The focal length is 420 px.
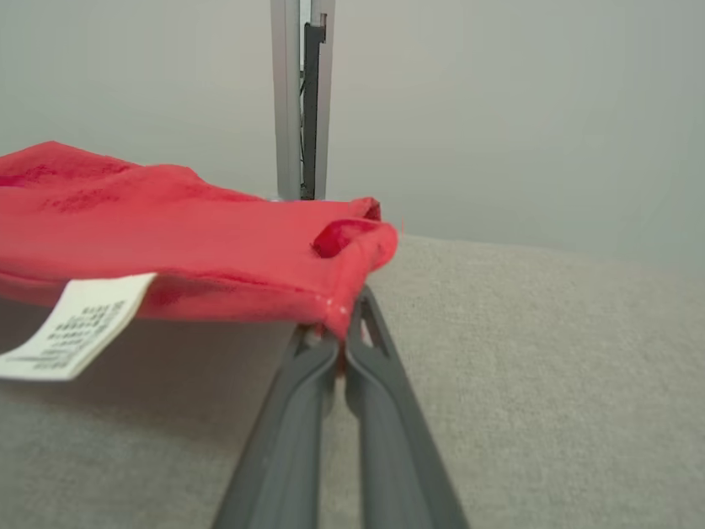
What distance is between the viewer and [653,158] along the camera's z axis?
21.75 inches

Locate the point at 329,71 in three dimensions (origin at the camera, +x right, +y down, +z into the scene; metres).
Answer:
(-0.031, -0.264, 0.563)

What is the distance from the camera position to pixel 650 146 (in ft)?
1.789

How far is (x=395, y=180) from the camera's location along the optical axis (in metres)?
0.631

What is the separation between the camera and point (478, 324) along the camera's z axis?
0.244 metres

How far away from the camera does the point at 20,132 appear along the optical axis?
0.650 metres

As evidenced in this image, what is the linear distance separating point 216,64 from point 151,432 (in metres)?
0.537

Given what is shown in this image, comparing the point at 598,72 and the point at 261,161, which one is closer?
the point at 598,72

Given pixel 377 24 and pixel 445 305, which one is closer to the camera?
pixel 445 305

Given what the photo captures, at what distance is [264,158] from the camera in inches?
24.70

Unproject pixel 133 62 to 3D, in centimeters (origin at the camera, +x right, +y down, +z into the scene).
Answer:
(-30.9, -28.5, 57.3)

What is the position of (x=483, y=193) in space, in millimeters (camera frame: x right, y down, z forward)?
(194, -107, 618)

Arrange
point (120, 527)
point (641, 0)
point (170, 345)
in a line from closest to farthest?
point (120, 527) < point (170, 345) < point (641, 0)

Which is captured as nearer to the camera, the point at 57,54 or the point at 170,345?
the point at 170,345

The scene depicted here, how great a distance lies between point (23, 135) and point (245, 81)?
39.8 cm

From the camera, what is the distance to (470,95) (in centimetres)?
55.0

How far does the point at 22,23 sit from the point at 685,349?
32.94 inches

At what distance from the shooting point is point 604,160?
0.565 m

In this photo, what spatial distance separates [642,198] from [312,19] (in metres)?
0.516

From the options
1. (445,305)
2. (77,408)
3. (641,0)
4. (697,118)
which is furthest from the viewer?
(697,118)

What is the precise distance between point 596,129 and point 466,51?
20.2 cm

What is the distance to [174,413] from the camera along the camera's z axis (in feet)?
0.566

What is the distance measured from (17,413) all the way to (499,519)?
198 millimetres
